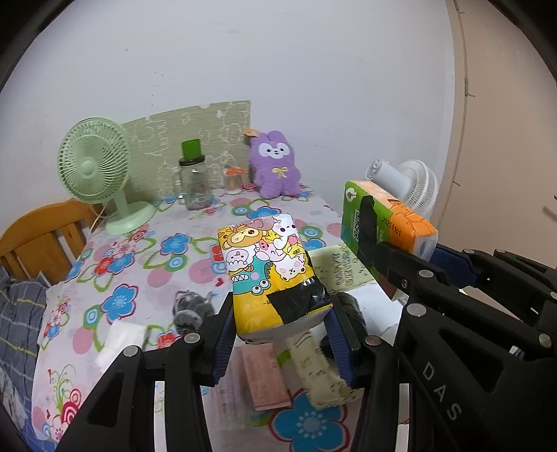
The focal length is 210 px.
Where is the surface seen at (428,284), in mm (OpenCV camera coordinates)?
(59, 16, 69)

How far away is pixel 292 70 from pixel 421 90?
640 mm

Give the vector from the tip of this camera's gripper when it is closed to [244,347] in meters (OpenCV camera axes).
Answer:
(-0.045, 0.096, 0.112)

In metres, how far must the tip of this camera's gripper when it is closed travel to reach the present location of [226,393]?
0.152

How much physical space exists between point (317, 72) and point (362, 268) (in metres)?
0.656

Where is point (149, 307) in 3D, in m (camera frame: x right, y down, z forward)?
(-0.214, 0.105, 0.289)

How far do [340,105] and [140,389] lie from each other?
837mm

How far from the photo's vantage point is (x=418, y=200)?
61.2 centimetres

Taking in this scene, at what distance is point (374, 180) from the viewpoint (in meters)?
0.683

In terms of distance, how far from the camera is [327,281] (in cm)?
27.3

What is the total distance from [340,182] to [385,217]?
0.765m

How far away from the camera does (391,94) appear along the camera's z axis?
24.98 inches

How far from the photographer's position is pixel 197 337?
0.074m

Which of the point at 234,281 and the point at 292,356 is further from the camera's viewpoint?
the point at 292,356

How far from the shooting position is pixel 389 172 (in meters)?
0.651

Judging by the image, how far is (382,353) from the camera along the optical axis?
63 millimetres

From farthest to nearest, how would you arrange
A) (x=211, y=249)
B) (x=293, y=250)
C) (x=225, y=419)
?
(x=211, y=249) → (x=225, y=419) → (x=293, y=250)

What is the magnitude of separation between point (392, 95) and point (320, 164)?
0.462 meters

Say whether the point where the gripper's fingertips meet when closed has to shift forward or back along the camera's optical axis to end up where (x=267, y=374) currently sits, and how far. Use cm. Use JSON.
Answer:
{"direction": "forward", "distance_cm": 8.0}

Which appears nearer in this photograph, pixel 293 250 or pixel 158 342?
pixel 293 250

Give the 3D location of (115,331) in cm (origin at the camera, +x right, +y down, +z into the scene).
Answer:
(-24.0, 12.8, 22.2)

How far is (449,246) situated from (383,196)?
4.092ft

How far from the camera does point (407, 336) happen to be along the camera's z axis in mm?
57

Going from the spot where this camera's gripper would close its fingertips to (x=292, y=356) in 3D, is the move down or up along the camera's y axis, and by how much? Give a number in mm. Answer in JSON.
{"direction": "down", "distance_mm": 92}

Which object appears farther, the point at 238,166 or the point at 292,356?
the point at 238,166

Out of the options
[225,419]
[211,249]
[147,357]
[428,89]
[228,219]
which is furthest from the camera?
[428,89]

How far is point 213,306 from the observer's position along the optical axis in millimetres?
302
